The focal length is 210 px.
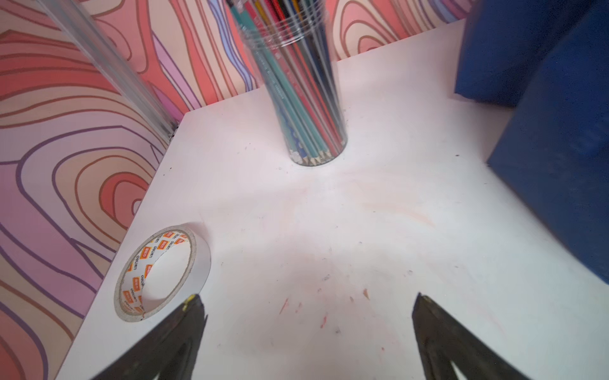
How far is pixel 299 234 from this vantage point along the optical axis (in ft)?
0.73

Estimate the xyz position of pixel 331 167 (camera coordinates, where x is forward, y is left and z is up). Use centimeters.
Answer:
(26.8, -3.3, 2.4)

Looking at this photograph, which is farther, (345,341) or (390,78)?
(390,78)

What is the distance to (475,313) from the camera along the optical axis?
14.9cm

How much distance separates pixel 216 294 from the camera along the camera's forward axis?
0.691ft

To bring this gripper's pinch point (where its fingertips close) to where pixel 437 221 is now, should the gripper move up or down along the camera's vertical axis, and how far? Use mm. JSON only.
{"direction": "up", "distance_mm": 21}

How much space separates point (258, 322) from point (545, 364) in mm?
193

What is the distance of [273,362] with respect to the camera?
0.17 metres

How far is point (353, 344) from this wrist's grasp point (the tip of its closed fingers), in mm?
93

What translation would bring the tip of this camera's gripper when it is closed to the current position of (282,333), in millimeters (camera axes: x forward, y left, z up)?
(80, 20, -62)

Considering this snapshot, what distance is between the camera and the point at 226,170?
1.057 feet

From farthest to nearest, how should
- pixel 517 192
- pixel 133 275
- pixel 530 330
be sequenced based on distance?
pixel 133 275 > pixel 517 192 > pixel 530 330

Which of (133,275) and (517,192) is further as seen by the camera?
(133,275)

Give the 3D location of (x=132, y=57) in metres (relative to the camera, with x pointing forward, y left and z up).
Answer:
(0.399, 0.326, 0.229)

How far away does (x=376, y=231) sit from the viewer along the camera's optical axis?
0.667 feet

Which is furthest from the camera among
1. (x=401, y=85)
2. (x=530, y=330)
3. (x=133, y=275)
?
(x=401, y=85)

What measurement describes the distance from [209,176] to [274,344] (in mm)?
237

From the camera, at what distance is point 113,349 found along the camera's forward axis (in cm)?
20.6

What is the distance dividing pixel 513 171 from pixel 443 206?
0.06 meters

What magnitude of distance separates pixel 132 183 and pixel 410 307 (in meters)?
0.47

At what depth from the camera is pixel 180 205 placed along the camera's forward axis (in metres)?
0.30

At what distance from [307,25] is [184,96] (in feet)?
1.31

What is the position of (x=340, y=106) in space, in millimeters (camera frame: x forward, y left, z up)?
(247, -40, 87)

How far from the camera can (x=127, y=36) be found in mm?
376

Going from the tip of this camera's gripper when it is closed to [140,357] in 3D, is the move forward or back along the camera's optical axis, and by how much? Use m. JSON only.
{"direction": "back", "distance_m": 0.033}

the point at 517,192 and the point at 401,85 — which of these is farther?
the point at 401,85

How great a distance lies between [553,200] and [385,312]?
0.468 feet
